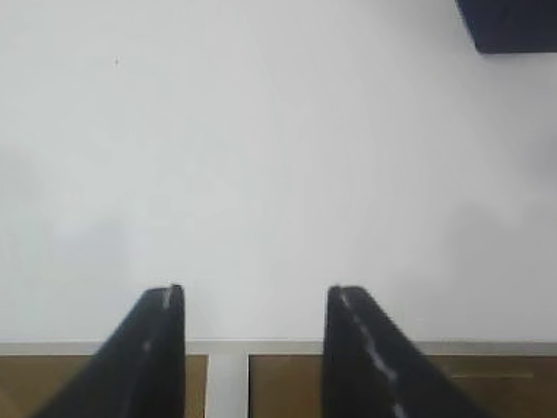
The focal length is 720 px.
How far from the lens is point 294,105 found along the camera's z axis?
0.396m

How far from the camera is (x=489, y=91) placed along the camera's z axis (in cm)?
40.0

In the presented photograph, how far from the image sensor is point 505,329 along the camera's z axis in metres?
0.330

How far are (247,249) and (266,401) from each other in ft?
2.683

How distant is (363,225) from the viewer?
0.356m

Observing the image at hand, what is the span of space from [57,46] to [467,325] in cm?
27.8

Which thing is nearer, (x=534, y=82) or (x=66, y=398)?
(x=66, y=398)

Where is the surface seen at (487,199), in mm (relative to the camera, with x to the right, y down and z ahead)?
(103, -5, 364)

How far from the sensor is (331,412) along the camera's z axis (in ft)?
0.371

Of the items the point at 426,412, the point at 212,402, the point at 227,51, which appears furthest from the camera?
the point at 212,402

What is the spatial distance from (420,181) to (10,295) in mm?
207

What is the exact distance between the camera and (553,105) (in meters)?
0.394

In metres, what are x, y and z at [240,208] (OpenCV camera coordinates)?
(-0.019, 0.000, 0.361)

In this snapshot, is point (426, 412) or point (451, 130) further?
point (451, 130)

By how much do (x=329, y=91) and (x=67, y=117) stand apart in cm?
14.7

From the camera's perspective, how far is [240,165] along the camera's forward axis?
374mm

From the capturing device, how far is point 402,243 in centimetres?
35.2

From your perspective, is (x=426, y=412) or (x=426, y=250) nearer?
(x=426, y=412)

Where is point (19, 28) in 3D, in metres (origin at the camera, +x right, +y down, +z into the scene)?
(-0.159, -0.111, 0.430)

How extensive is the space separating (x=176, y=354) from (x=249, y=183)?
264 millimetres

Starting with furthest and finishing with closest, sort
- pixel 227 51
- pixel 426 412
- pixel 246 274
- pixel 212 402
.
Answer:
pixel 212 402, pixel 227 51, pixel 246 274, pixel 426 412

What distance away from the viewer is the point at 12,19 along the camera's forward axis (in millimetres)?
435

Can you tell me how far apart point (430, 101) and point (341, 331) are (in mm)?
311
